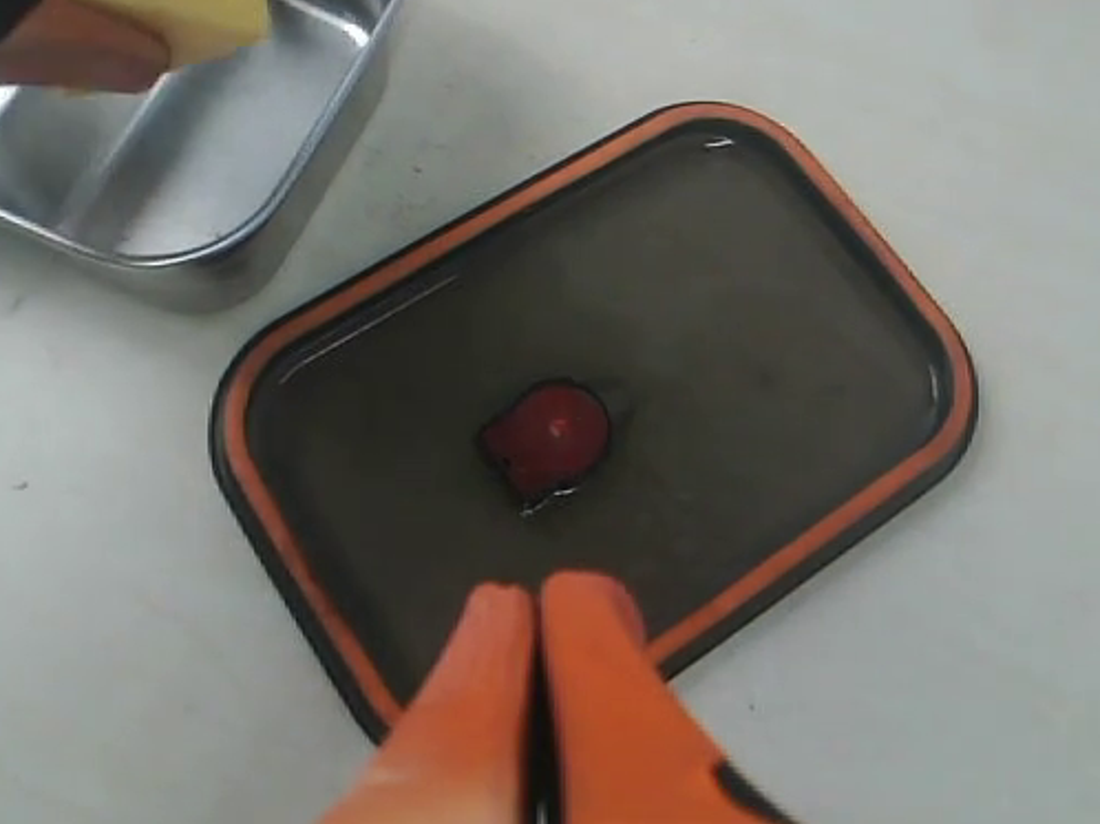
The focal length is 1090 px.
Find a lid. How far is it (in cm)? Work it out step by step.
Pixel: (661, 372)
Edges: (288, 601), (896, 259)
Size in pixels = sqrt((896 - 288)^2 + (601 - 259)^2) = 698 px
Actual size: about 22.3 cm
Depth = focal length * actual size / size in pixels = 1090 * 22.3 / 698 = 34.8 cm
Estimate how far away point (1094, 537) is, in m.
0.358
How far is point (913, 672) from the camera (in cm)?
33.5
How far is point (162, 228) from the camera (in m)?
0.361
